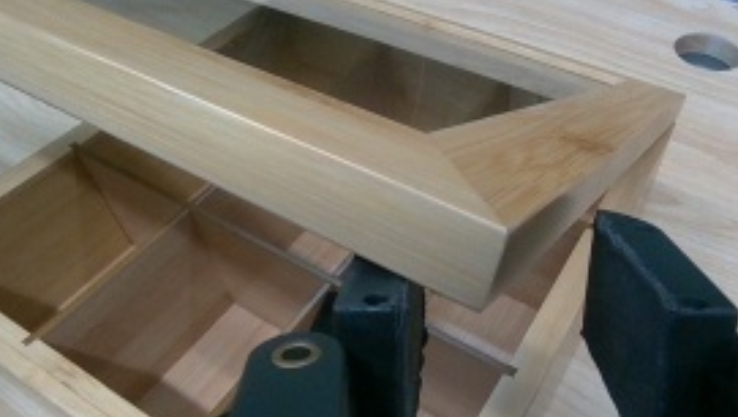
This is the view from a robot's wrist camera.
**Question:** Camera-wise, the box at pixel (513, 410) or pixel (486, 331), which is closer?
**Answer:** the box at pixel (513, 410)

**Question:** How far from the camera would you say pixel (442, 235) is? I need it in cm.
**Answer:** ~7.8 centimetres

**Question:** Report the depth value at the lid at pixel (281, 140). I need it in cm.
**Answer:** ~8.7 centimetres

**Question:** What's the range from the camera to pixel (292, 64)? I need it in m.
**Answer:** ~0.313 metres

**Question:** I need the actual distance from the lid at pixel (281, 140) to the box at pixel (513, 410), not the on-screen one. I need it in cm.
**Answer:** ~12.2 centimetres

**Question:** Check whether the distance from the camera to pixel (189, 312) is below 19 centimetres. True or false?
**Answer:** false

